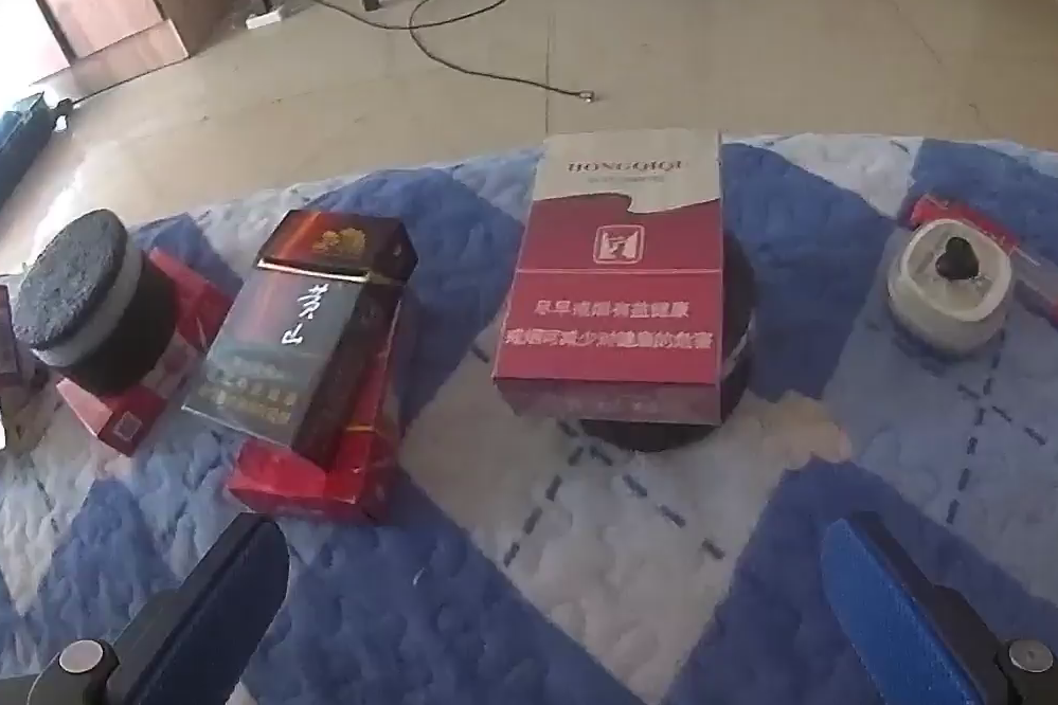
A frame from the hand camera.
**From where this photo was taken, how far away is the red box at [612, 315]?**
Around 0.174 m

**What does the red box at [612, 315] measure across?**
Around 0.058 m

